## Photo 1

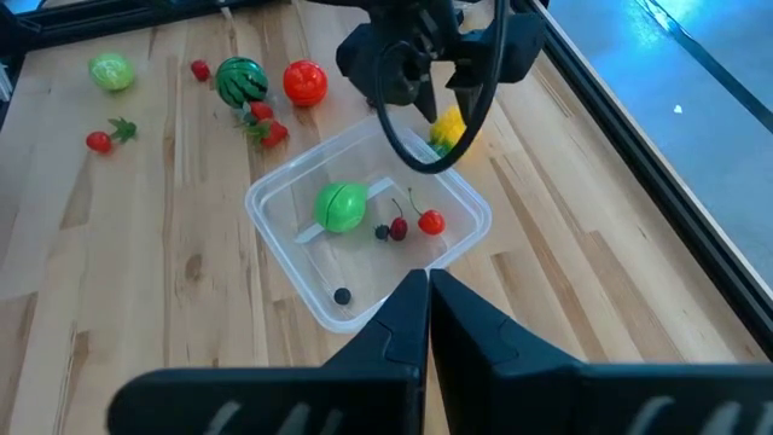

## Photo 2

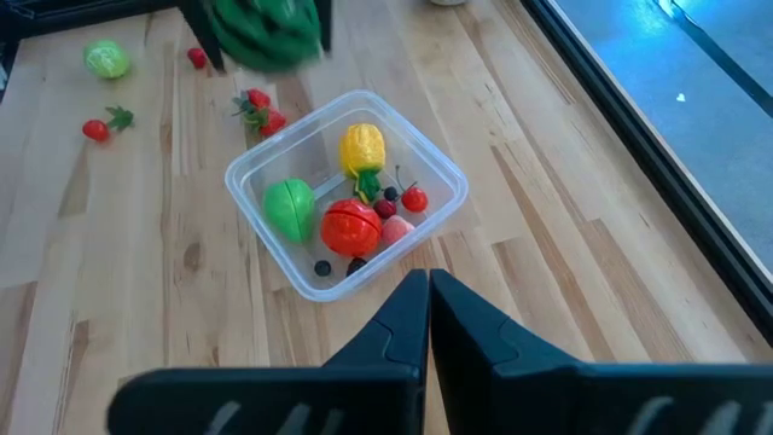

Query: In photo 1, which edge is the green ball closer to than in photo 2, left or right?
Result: right
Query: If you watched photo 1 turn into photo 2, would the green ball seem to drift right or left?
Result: left
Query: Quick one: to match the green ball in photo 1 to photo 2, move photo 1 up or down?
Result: up
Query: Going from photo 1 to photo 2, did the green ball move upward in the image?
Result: yes
